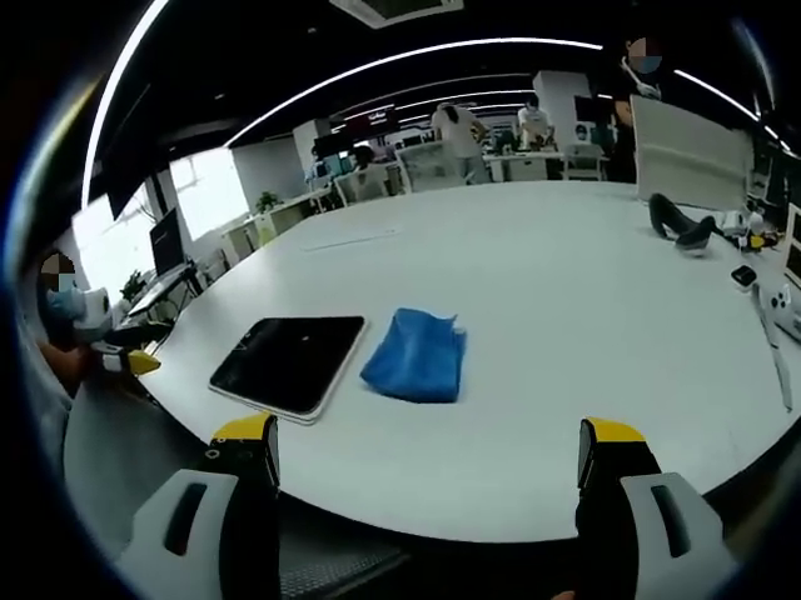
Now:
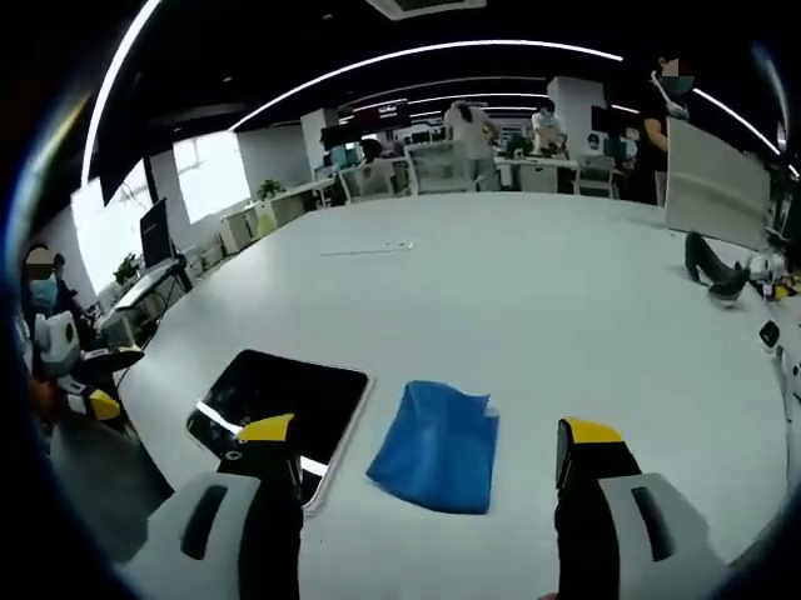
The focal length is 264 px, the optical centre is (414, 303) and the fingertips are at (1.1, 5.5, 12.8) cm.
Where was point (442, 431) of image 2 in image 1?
[419, 344]
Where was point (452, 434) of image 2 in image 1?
[427, 346]
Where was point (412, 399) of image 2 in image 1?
[397, 324]
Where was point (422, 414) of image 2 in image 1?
[404, 331]
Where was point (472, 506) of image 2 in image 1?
[443, 397]
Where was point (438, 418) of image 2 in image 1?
[416, 334]
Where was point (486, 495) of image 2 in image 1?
[453, 386]
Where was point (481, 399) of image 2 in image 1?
[449, 320]
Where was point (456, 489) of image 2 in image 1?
[429, 382]
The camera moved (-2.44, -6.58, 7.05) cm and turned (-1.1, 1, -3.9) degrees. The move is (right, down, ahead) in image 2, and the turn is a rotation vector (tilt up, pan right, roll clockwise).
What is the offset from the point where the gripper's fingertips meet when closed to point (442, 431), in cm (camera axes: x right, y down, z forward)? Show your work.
In image 1: (419, 344)
Lens distortion: too large to triangulate
Depth by eye ~ 18.9 cm
Right of the camera ~ 2.2 cm
Down from the camera ~ 10.1 cm
From the fingertips = (right, down, depth) - fingertips = (2.2, 10.1, 18.9) - (1.1, 5.5, 12.8) = (1.1, 4.6, 6.1) cm
Would closing now pinch that exact spot? no
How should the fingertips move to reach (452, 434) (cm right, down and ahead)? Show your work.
In image 1: (427, 346)
Lens distortion: too large to triangulate
Depth by eye ~ 18.8 cm
Right of the camera ~ 3.0 cm
Down from the camera ~ 10.3 cm
From the fingertips = (right, down, depth) - fingertips = (3.0, 10.3, 18.8) - (1.1, 5.5, 12.8) = (1.9, 4.8, 6.0) cm
Would closing now pinch that exact spot? no
